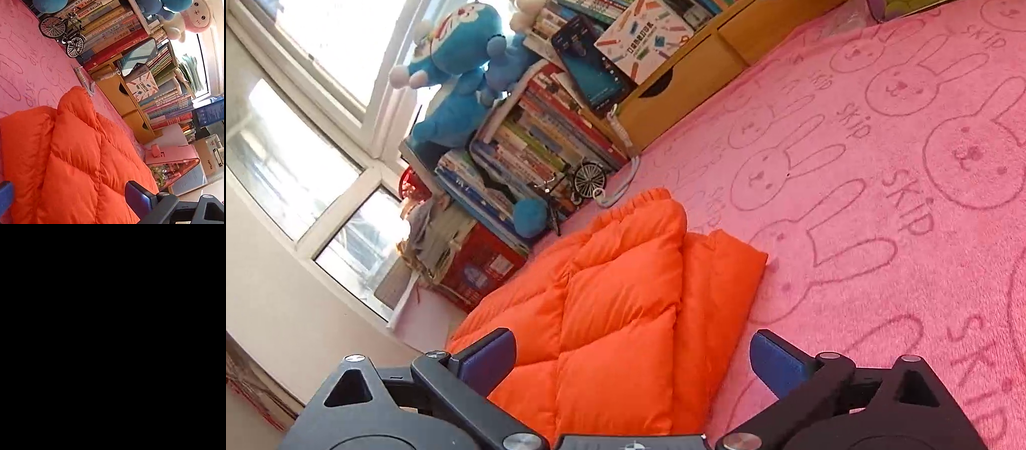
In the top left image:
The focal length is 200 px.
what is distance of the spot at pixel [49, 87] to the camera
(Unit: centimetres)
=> Its depth is about 33.8 cm.
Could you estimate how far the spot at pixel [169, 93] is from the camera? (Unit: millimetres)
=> Roughly 799 mm from the viewpoint.
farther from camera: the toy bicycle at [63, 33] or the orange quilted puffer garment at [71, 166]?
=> The toy bicycle, it's more distant.
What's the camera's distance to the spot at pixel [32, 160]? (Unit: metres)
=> I'd say 0.155 m.
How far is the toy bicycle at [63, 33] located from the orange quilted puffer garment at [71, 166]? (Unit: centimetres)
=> They're about 39.6 cm apart.
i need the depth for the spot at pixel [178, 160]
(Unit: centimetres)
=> Approximately 80.5 cm.
